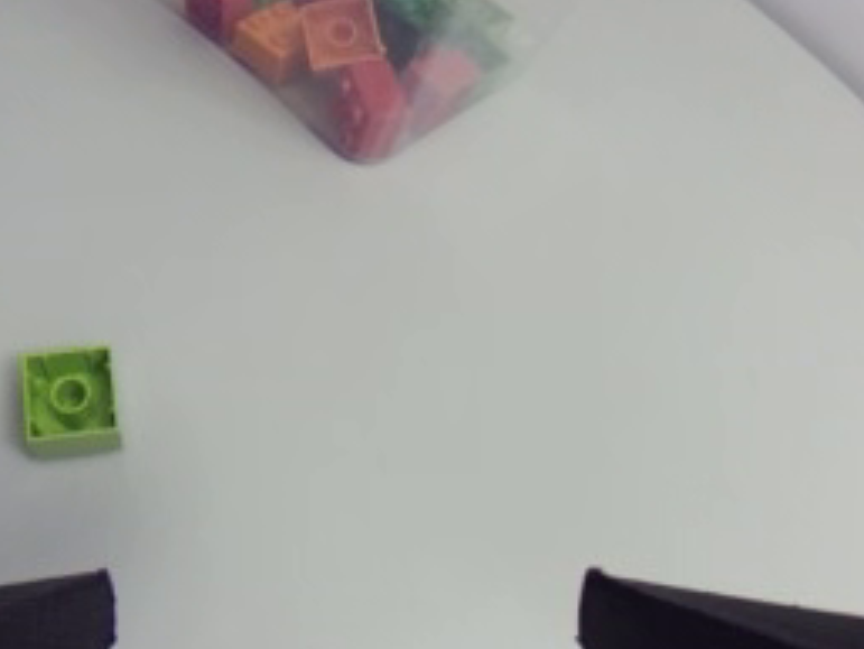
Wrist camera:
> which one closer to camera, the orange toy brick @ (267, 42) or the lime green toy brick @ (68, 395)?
the lime green toy brick
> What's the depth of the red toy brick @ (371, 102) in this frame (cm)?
30 centimeters
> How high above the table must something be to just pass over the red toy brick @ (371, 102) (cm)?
6 centimeters
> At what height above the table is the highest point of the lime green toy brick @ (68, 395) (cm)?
2 centimeters
